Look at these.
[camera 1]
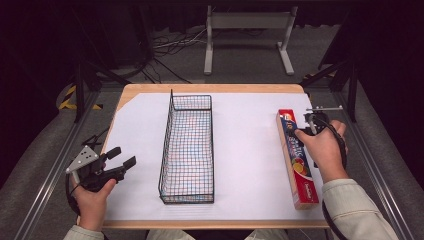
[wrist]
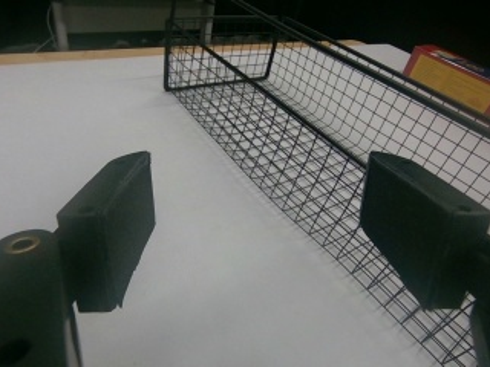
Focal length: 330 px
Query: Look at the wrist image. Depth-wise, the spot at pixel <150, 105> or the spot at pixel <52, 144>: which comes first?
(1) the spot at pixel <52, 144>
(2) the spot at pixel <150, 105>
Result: 1
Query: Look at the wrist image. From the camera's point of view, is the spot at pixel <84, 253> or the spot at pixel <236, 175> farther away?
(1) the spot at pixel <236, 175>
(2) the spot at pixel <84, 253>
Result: 1
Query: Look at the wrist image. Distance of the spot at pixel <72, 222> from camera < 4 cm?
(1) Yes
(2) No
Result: 2
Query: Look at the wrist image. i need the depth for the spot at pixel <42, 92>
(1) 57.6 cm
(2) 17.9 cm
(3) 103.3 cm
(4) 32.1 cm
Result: 4
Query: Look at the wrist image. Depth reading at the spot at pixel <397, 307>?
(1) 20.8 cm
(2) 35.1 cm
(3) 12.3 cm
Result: 1
